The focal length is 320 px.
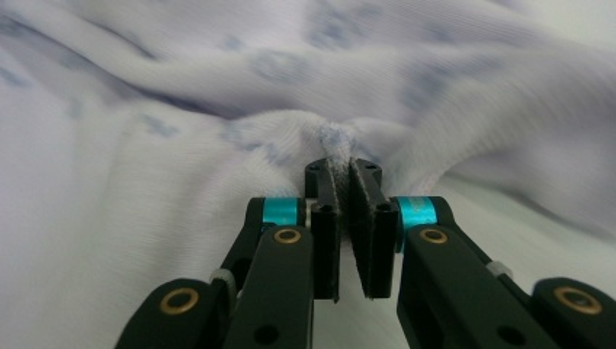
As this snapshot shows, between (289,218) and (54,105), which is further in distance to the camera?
(54,105)

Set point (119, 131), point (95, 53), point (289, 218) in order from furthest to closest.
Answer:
point (95, 53) > point (119, 131) > point (289, 218)

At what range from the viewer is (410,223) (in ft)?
0.264

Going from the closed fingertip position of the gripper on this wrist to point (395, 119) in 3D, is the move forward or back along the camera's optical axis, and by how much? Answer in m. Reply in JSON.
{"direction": "forward", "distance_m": 0.021}

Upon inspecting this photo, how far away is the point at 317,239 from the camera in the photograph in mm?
80

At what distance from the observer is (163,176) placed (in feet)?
0.381

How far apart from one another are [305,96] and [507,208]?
0.302ft

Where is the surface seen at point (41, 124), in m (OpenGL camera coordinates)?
(-0.124, 0.024, -0.146)

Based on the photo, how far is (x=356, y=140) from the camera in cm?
12.6

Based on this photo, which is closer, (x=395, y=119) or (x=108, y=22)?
(x=395, y=119)

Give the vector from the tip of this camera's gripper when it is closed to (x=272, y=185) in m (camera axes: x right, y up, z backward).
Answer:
(-0.021, 0.005, -0.002)

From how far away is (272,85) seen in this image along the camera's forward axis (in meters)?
0.140

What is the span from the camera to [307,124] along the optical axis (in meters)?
0.124

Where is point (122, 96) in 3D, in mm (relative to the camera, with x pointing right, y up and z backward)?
(-89, 38, -151)

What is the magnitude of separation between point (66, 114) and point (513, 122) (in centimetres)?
19.2

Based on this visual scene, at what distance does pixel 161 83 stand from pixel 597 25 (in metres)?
0.226

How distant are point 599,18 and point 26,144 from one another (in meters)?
0.290

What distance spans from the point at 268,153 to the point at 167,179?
0.125 feet

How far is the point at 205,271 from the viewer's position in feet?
0.329

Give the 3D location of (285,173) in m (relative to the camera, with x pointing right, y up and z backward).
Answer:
(-0.008, 0.001, -0.120)

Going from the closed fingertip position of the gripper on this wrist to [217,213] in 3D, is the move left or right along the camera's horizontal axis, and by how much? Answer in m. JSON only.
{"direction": "left", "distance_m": 0.041}

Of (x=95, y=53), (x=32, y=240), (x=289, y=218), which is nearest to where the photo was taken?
(x=289, y=218)

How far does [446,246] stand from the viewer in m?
0.066

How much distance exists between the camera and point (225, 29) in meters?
0.158

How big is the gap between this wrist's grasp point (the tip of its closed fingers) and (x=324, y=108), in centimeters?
4.7

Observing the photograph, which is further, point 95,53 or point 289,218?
point 95,53

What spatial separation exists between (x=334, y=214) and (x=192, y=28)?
0.133 meters
